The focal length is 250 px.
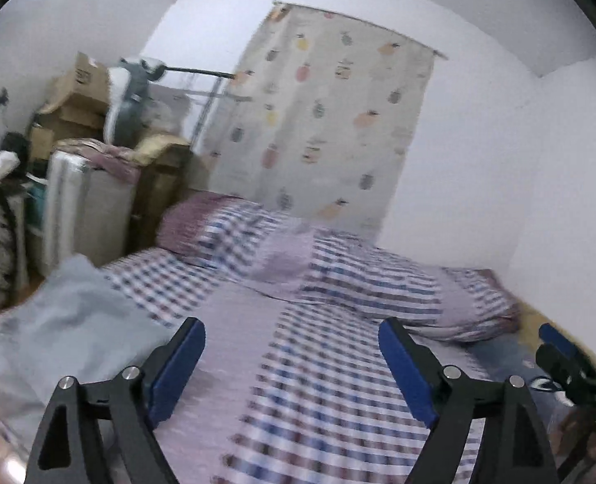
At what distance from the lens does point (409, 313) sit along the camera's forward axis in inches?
40.27

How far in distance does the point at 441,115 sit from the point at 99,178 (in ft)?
6.174

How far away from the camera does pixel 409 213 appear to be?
142.6 cm

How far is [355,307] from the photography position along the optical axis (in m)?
1.023

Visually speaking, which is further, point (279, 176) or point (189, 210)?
point (279, 176)

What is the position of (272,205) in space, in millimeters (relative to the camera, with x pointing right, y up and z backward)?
(-149, 212, -1472)

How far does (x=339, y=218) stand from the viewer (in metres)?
1.470

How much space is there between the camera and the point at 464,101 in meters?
1.227

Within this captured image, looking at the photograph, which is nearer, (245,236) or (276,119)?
(245,236)

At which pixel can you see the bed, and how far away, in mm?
(335,398), 484 mm

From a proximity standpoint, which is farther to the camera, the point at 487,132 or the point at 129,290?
the point at 487,132

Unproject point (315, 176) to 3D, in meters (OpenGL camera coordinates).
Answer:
(0.099, 0.373, -1.430)

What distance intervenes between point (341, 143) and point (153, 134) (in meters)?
1.058

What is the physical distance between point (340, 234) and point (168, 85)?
140.4cm

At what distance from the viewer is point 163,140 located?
1122 millimetres

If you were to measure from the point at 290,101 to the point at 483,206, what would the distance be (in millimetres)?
1422

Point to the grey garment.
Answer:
(68, 332)

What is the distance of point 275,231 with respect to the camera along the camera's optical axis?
41.68 inches

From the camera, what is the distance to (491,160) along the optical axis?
1.322 meters
